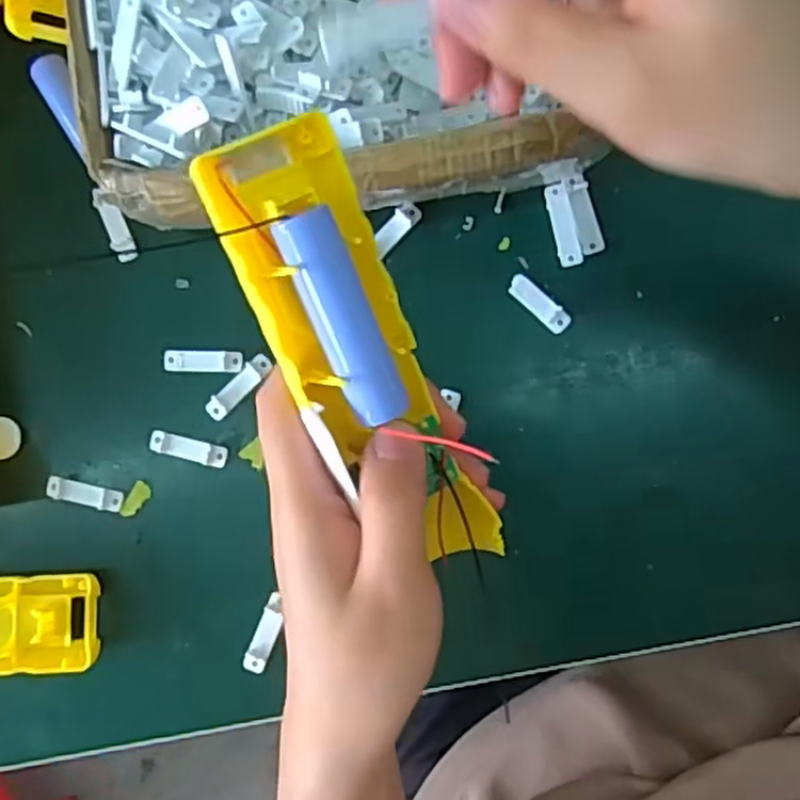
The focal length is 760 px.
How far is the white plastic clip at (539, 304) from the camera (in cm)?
34.2
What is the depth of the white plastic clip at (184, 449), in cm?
35.4
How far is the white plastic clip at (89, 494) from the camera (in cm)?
35.8
